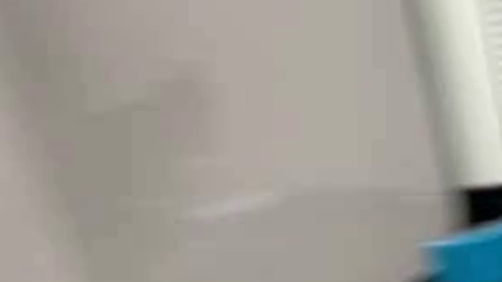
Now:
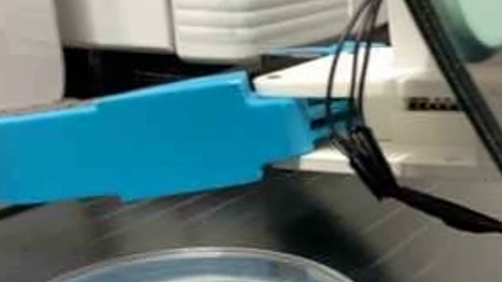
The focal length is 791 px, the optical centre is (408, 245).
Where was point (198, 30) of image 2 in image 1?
out of view
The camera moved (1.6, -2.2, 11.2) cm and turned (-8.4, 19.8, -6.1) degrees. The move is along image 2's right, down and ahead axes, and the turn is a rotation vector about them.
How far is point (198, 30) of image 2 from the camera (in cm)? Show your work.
In image 1: out of view, so can't triangulate
Depth by eye ≈ 37.7 cm
